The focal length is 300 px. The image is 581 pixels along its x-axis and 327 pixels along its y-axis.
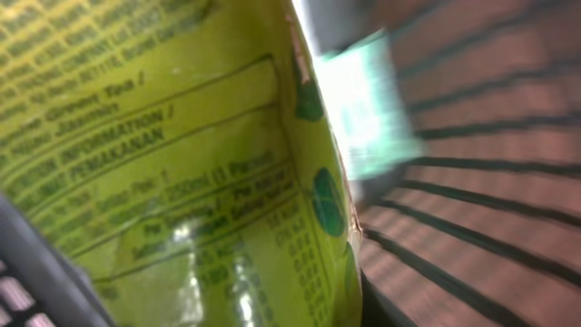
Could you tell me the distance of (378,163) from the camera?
1.192ft

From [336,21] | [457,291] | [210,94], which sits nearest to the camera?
[210,94]

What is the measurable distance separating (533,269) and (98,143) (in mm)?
538

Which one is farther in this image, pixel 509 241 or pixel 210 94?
pixel 509 241

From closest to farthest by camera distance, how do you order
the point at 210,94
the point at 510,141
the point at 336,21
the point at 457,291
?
the point at 210,94 → the point at 336,21 → the point at 457,291 → the point at 510,141

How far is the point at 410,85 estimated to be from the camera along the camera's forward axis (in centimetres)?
37.8

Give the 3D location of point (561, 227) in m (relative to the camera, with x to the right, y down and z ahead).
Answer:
(0.391, 0.091, 0.423)

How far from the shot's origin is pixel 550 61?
1.280 ft

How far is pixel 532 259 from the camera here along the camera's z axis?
41.0 cm

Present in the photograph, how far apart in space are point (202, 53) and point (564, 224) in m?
0.565

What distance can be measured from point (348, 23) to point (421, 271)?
0.324 m

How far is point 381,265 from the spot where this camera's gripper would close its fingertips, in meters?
0.301

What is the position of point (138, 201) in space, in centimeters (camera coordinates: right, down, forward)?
(-2.9, 0.7, 5.6)

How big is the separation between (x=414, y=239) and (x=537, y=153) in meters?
0.231

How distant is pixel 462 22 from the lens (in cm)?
39.8

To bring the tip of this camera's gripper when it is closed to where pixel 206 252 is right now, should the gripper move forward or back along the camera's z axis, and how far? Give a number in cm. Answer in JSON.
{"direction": "back", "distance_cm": 3.8}

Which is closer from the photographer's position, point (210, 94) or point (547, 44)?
point (210, 94)

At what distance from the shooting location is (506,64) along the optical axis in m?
0.412

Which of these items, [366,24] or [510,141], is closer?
[366,24]

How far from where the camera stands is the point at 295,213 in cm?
6.3

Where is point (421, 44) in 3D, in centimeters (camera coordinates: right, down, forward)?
(17.0, -15.8, 38.4)

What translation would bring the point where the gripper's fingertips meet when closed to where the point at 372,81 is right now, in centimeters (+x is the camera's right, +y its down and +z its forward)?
(10.1, -13.7, 27.1)

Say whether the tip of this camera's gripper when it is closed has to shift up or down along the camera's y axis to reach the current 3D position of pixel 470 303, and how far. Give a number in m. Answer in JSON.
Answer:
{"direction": "down", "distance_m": 0.151}

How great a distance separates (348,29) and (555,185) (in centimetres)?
37.5

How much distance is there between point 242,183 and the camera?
2.29 inches

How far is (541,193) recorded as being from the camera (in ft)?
1.370
